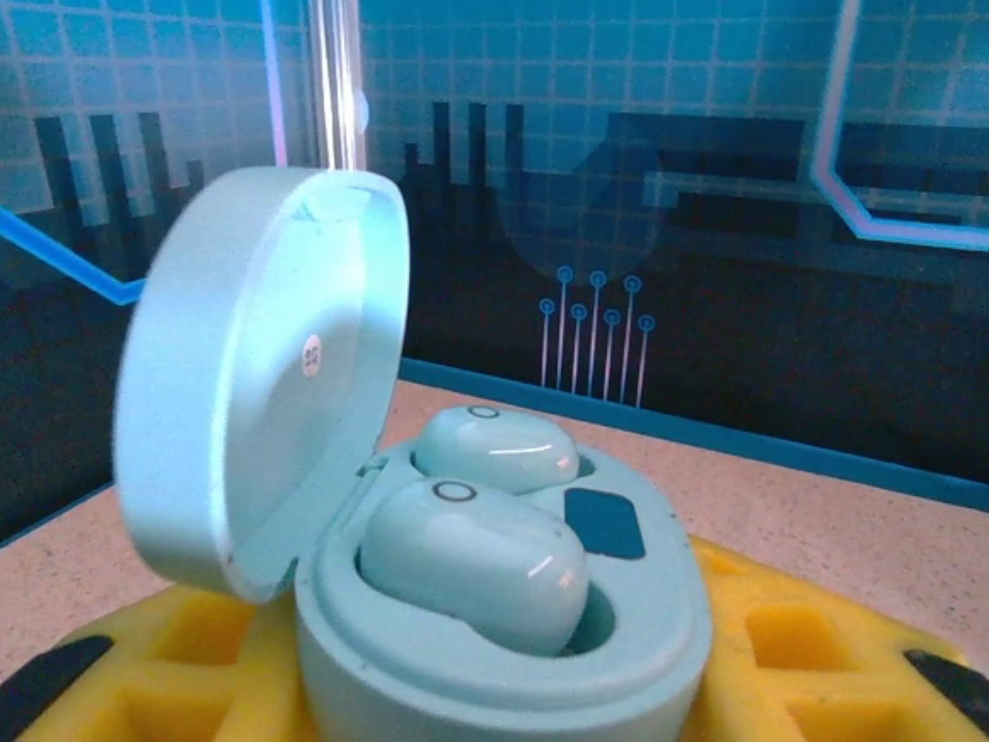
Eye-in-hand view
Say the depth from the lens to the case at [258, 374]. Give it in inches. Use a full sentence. The distance between the lens and the case at [258, 374] is 2.6 in.
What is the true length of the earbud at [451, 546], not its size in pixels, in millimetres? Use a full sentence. The length of the earbud at [451, 546] is about 20 mm.
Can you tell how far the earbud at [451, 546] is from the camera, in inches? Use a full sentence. The earbud at [451, 546] has a depth from the camera of 2.2 in.
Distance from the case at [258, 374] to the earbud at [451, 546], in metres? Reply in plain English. Straight-line distance, the earbud at [451, 546] to the case at [258, 374]: 0.027 m.
